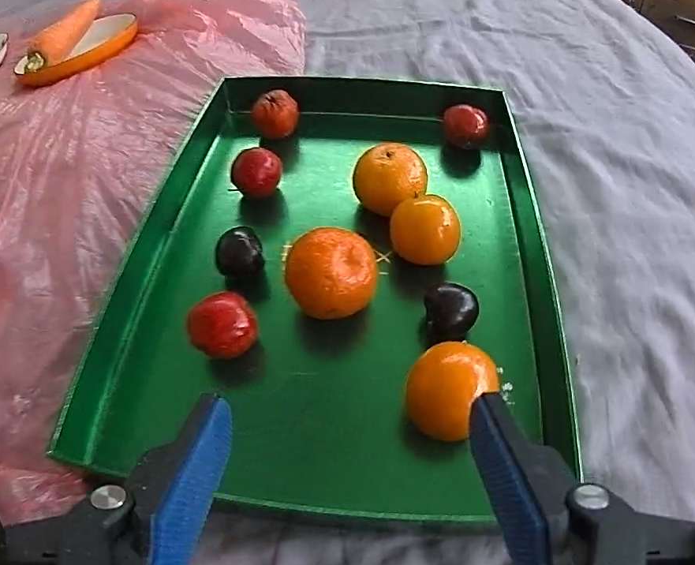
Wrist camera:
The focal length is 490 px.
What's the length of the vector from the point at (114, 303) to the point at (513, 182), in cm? The distance is about 25 centimeters.
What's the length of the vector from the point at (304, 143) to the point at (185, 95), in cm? The distance is about 13 centimeters.
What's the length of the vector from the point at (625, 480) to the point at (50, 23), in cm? The distance is about 83 centimeters.
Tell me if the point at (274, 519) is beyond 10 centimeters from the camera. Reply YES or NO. YES.
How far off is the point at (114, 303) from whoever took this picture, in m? Approximately 0.23 meters.
